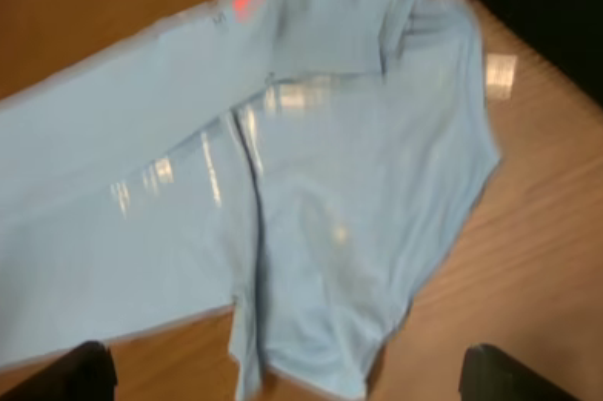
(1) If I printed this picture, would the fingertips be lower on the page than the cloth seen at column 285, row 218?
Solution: Yes.
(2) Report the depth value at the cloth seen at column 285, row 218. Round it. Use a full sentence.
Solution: The z-distance from the camera to the cloth seen at column 285, row 218 is 48 cm.
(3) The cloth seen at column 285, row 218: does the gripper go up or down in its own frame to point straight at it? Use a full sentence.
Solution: In the gripper's own frame, pointing straight at the cloth seen at column 285, row 218 requires the gripper to move down.
